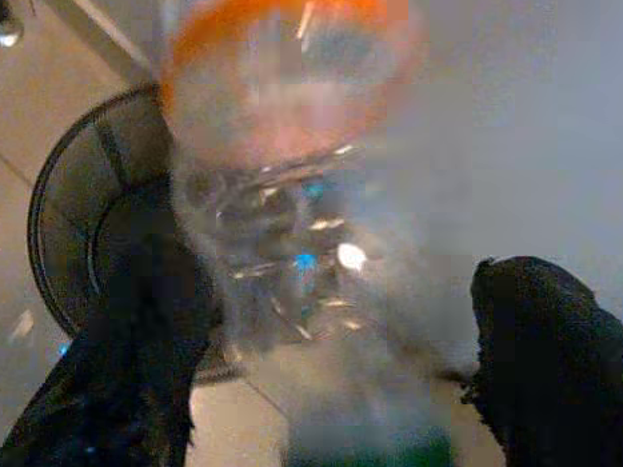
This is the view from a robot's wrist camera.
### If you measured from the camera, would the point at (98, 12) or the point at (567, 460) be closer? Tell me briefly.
Going with the point at (567, 460).

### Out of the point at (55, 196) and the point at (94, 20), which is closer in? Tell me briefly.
It's the point at (55, 196).

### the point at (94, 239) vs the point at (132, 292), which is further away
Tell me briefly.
the point at (94, 239)

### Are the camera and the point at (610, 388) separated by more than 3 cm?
yes

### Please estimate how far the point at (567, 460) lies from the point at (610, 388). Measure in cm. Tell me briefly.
About 1.2 cm apart.

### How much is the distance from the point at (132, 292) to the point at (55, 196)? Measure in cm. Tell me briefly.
Estimated: 44.8 cm.

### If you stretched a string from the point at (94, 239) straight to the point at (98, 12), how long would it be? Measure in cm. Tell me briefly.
It comes to 24.2 cm.

